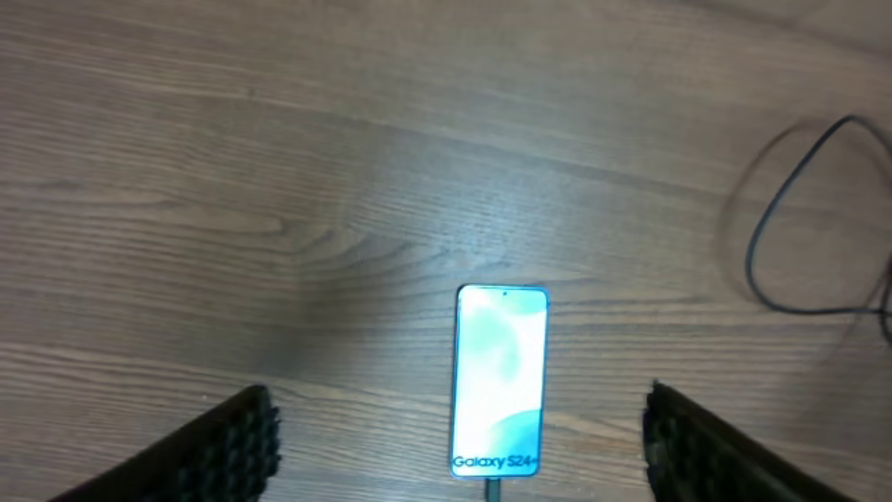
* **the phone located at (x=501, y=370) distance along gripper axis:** 22cm.
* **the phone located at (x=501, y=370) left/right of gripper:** Right.
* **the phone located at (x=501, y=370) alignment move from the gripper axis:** Right: 4cm; down: 18cm.
